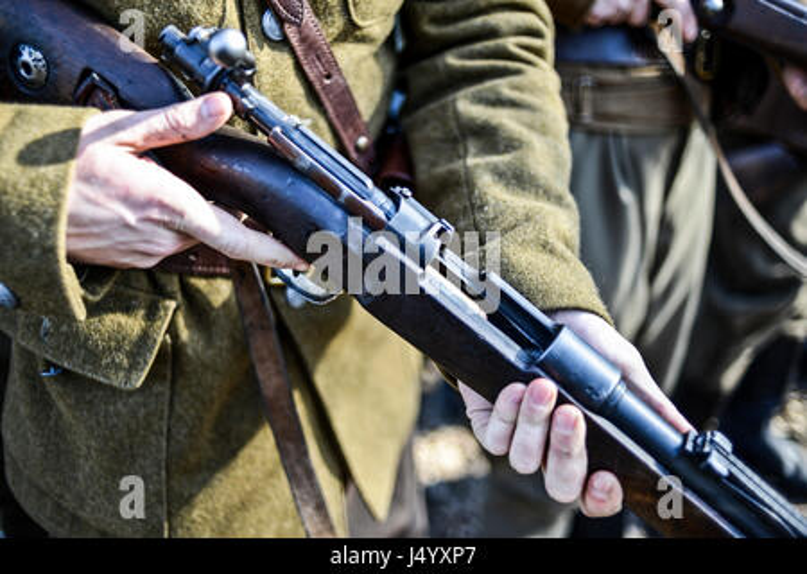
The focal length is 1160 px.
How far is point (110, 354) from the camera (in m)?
0.82
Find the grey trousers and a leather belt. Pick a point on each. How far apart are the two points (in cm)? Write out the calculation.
Grey trousers: at (628, 273), depth ≈ 114.1 cm
Leather belt: at (623, 97), depth ≈ 107.9 cm
Difference across the image ≈ 16.3 cm
Depth difference = 114.1 − 107.9 = 6.2 cm
Total distance = √(difference across the image² + depth difference²) = √(16.3² + 6.2²) = 17.4 cm
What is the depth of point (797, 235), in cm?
133.4
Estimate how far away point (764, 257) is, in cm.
136.1
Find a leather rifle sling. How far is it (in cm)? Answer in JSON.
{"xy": [259, 350], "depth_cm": 87.5}
